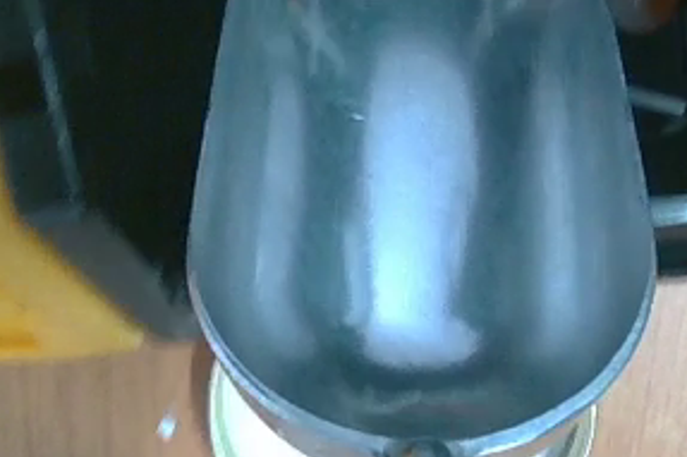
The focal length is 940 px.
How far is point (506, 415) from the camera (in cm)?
10.4
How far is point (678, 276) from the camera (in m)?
0.16
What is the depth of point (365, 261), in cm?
11.2
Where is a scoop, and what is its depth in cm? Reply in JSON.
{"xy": [422, 250], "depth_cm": 11.3}
